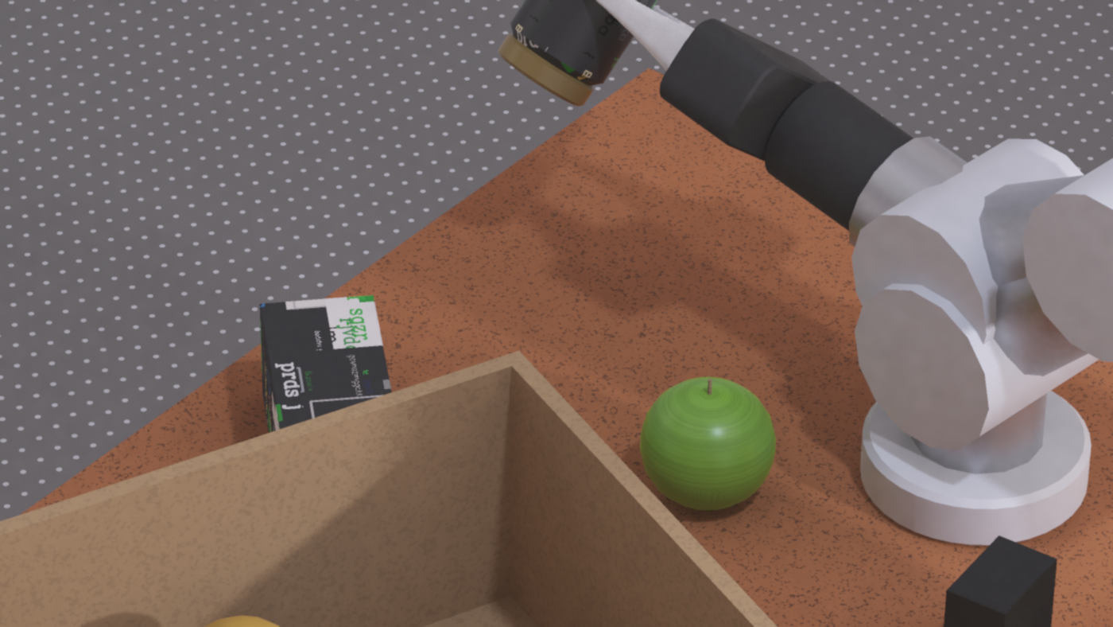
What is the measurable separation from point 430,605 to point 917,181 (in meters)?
0.377

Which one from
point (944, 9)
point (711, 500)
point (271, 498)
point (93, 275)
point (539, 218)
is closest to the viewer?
point (271, 498)

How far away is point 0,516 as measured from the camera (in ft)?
13.255

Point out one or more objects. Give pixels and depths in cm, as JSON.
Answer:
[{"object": "jar", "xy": [566, 45], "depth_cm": 298.9}]

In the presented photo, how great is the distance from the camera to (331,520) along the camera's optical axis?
9.032 ft

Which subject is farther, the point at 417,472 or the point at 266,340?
the point at 266,340

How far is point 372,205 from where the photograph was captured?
440.7cm

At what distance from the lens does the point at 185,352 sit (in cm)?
422.5

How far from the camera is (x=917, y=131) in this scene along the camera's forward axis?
451.1 cm

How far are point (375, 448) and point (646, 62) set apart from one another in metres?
1.895

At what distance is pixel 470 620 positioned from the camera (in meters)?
2.840

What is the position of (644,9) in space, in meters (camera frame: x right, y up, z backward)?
(0.053, 0.183, -2.945)

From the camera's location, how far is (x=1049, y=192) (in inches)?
109.74

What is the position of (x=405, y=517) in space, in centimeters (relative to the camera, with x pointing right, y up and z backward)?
(-8.6, -11.6, -278.1)

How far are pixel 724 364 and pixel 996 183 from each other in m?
0.272

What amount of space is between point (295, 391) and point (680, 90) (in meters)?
0.289

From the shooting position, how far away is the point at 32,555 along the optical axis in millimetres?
2653

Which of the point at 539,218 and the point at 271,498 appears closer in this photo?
the point at 271,498
